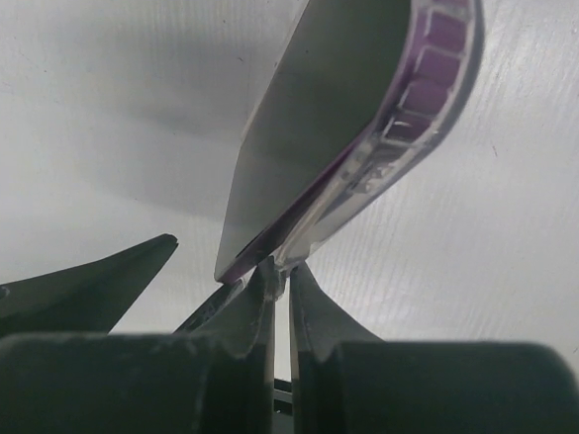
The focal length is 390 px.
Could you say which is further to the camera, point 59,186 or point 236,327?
point 59,186

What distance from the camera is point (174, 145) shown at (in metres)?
0.22

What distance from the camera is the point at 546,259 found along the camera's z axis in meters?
0.21

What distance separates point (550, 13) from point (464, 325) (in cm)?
17.0

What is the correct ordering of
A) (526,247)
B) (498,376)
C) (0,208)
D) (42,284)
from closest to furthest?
(498,376) → (42,284) → (526,247) → (0,208)

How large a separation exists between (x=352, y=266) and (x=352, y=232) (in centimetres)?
2.3

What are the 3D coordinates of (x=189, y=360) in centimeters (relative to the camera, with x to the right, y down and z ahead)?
(-0.9, 1.2, 3.3)

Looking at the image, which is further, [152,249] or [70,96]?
[70,96]

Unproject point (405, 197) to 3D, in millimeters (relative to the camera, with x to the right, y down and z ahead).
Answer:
(61, -11, 206)

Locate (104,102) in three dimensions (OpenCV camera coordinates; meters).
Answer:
(-0.104, -0.064, 0.214)

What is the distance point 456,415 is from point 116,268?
0.530 ft

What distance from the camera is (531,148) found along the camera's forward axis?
0.597 ft

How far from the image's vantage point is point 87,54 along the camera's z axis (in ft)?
0.67

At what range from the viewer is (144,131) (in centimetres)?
21.8

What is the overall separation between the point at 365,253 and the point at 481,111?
0.316ft

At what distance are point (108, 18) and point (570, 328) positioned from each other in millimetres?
306

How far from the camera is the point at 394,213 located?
212 mm

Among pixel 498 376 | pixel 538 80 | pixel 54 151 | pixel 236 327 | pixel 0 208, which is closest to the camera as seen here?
pixel 498 376

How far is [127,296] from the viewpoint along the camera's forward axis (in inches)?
7.05

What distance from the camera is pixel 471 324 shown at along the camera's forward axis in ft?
0.78

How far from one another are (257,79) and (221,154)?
4.7 cm

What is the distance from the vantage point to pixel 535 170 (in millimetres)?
186

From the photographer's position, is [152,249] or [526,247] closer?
[152,249]
